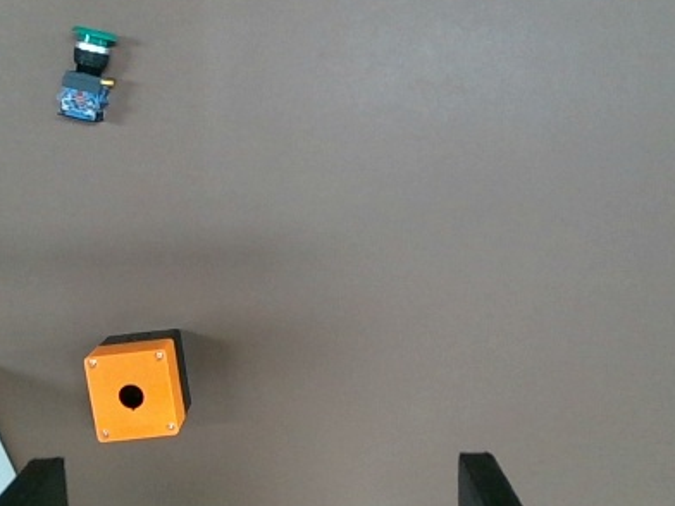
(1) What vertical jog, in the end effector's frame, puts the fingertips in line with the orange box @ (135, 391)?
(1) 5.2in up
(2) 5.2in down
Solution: 2
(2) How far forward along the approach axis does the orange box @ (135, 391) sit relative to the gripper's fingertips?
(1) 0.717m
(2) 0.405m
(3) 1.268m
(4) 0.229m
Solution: 2
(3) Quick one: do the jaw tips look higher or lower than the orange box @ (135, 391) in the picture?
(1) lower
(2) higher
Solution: 1
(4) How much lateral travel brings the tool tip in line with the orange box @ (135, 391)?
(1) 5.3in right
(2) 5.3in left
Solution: 2
